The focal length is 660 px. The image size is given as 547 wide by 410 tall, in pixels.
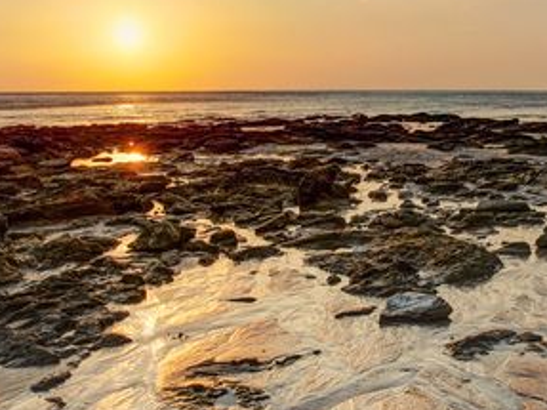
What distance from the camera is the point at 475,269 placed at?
27.8 ft

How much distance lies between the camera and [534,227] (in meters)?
11.2

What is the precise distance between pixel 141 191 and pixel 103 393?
11448 millimetres

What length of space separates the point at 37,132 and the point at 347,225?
28.2 m

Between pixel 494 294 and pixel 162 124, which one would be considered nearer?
pixel 494 294

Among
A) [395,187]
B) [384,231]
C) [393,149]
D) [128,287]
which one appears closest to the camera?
[128,287]

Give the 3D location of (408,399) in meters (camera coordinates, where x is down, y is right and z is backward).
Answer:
(1.57, 1.08, -5.19)

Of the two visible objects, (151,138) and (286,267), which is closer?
(286,267)

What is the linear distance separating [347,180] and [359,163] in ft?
18.9

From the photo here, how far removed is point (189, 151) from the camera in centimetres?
2983

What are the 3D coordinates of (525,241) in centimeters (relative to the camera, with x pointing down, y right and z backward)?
(59, 407, -1020)

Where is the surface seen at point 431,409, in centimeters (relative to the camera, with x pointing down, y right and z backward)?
(159, 122, -497)

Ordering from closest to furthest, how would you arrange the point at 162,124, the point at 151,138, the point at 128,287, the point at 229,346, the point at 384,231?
the point at 229,346, the point at 128,287, the point at 384,231, the point at 151,138, the point at 162,124

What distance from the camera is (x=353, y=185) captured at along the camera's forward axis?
17.6 m

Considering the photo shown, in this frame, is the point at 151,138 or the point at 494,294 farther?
the point at 151,138

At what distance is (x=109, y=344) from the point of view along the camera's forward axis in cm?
708

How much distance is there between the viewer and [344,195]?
15731 mm

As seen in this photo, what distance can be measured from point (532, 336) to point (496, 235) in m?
4.90

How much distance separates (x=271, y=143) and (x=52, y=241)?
22378 millimetres

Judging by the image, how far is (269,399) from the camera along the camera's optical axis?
5447mm

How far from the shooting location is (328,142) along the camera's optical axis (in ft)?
110

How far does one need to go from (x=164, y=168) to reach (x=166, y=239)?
1230cm

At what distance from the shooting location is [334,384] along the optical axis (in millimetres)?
5652
